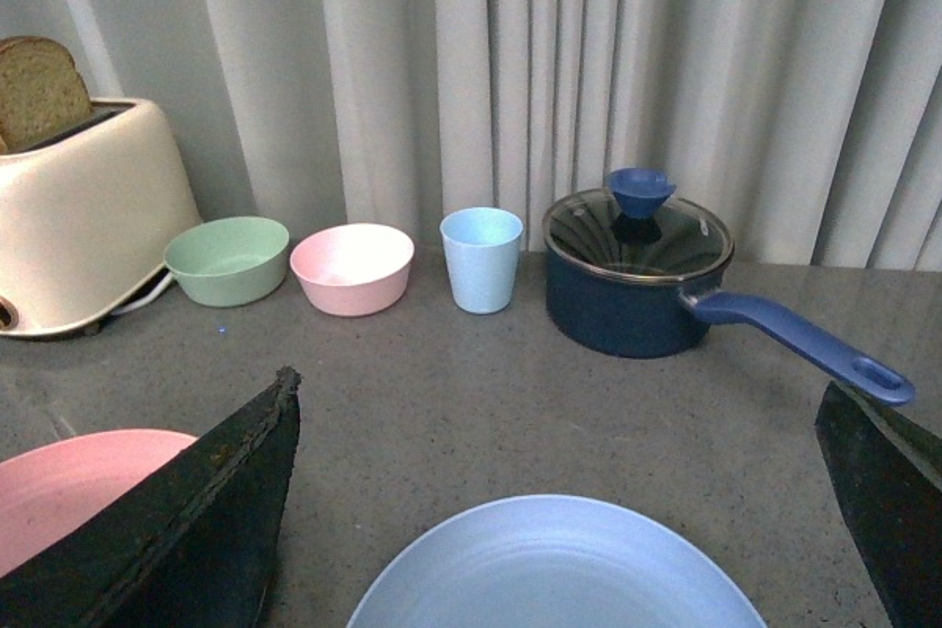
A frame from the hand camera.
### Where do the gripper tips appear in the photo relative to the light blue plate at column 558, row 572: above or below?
Above.

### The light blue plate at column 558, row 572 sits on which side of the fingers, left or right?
Right.

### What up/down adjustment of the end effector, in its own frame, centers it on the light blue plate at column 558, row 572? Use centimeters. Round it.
Down by 27 centimeters.

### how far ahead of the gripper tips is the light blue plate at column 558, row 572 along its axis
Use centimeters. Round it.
14 centimeters.

